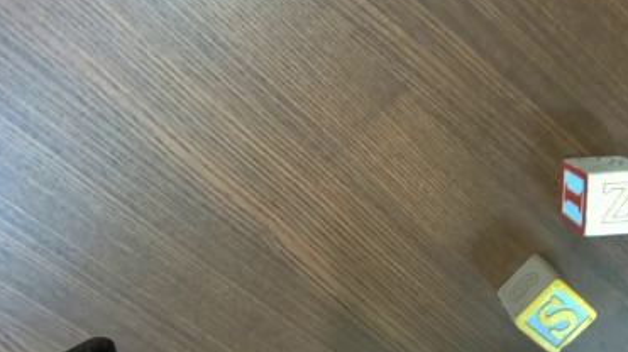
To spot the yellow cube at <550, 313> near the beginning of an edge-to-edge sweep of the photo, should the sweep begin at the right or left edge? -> right
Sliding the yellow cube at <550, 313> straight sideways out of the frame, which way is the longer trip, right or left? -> left
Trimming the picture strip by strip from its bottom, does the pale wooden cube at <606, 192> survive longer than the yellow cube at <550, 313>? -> yes
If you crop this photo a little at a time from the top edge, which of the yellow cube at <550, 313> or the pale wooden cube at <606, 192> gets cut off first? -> the pale wooden cube
